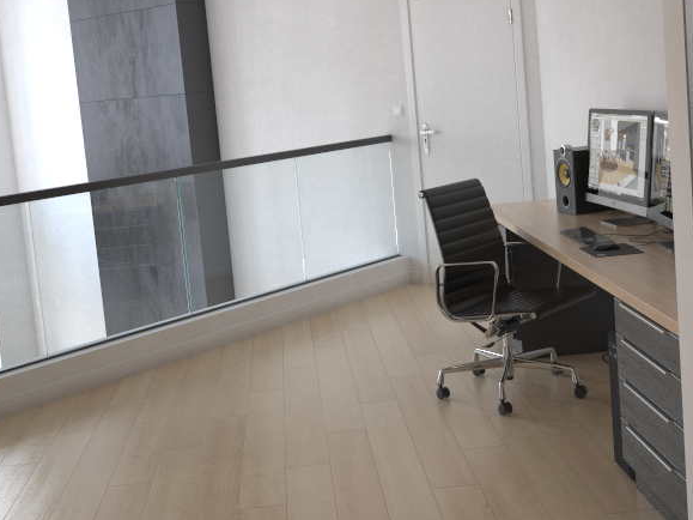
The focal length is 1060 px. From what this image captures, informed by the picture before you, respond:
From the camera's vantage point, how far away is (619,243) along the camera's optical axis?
448 cm

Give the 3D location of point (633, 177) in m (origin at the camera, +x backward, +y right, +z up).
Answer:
(-4.78, 1.29, 0.37)

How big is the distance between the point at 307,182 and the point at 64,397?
228 centimetres

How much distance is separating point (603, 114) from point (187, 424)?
2474mm

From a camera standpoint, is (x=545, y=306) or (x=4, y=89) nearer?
(x=545, y=306)

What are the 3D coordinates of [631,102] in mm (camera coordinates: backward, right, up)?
(-5123, 1377, 762)

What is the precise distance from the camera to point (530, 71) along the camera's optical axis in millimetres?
6852

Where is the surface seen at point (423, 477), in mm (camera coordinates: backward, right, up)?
(-4130, 294, -832)

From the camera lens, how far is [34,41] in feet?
34.4

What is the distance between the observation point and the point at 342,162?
24.1ft

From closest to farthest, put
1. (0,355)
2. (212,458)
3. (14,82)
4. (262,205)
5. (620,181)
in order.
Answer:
1. (212,458)
2. (620,181)
3. (0,355)
4. (262,205)
5. (14,82)

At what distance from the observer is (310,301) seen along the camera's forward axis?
7.05 metres

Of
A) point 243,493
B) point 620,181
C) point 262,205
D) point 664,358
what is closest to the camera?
point 664,358

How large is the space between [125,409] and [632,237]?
102 inches

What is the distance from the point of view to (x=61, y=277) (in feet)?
18.7

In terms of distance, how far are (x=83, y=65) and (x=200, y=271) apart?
3858 mm

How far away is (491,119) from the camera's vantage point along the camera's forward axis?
280 inches

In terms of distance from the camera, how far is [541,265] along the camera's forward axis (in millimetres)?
5521

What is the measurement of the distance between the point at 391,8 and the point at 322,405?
3.46 metres

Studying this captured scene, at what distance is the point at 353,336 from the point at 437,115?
1862 millimetres

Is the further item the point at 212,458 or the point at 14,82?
the point at 14,82

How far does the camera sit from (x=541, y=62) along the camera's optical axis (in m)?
6.75

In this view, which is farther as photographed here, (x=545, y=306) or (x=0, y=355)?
(x=0, y=355)
